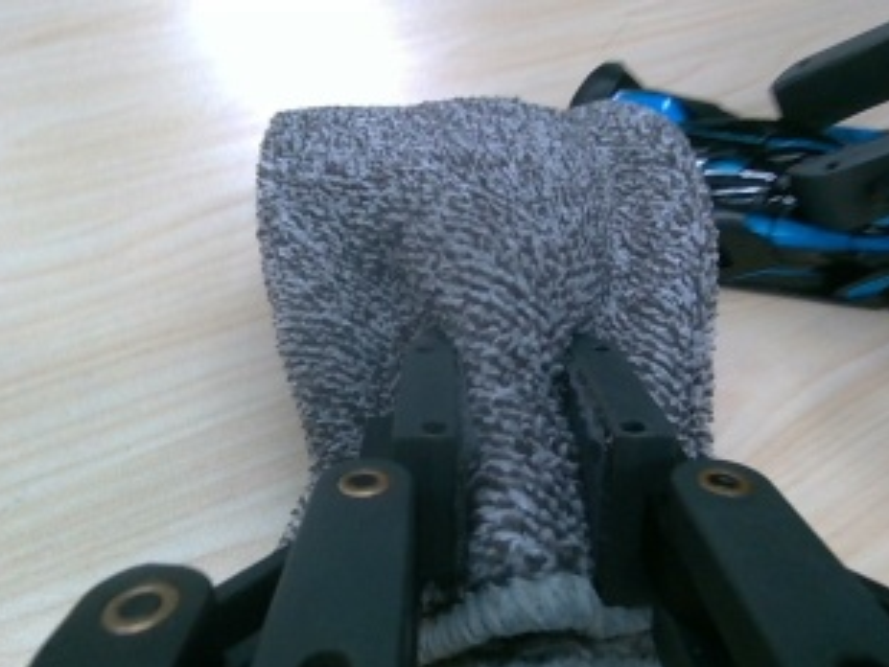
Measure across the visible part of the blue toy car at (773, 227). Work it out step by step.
Actual size ≈ 5.4 cm
Endpoints: (758, 286), (799, 128)
Size in pixels = √((799 − 758)² + (286 − 128)²) = 163 px
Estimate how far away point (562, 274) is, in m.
0.09
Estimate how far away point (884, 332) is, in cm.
19.8
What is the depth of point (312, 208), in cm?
10.1
